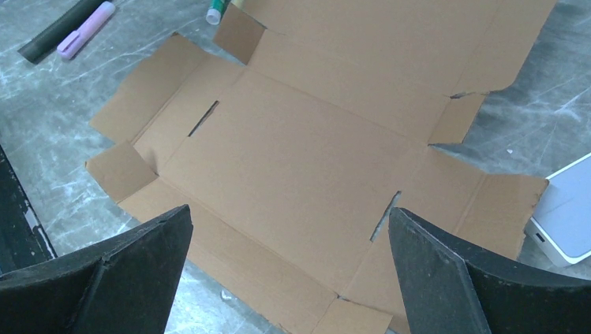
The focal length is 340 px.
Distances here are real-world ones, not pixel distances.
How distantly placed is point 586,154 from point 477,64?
137 millimetres

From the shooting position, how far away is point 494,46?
1.191 feet

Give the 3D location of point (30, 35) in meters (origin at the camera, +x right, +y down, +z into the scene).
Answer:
(-0.459, -0.227, 0.601)

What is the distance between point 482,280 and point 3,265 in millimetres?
521

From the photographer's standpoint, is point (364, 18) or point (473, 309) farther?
point (364, 18)

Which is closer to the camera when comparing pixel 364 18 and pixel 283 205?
pixel 283 205

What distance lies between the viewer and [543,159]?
1.092 feet

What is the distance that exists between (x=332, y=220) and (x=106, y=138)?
327 millimetres

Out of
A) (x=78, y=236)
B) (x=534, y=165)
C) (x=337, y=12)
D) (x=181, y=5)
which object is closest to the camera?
(x=534, y=165)

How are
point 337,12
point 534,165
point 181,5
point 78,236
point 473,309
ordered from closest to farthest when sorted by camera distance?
1. point 473,309
2. point 534,165
3. point 78,236
4. point 337,12
5. point 181,5

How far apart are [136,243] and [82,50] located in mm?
577

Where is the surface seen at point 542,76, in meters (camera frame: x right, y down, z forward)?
(0.273, -0.101, 0.371)

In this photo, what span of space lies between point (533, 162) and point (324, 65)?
25.3 centimetres

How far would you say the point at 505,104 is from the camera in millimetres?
366

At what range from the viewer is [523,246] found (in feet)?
0.997

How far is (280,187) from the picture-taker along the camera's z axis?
37.7 cm

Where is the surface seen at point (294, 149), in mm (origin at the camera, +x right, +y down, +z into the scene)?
(-1, -20, 393)

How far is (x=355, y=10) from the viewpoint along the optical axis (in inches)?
17.43

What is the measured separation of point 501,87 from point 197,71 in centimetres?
37.1

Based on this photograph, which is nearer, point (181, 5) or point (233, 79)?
point (233, 79)

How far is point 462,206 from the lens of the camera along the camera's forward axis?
32.8 cm

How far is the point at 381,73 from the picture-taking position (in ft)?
1.324

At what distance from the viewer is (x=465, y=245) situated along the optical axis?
96 millimetres
